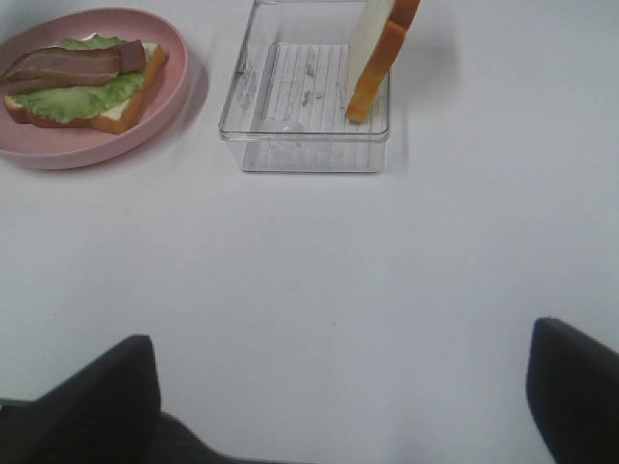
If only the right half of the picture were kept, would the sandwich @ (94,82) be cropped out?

yes

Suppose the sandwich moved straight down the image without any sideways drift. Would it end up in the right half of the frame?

no

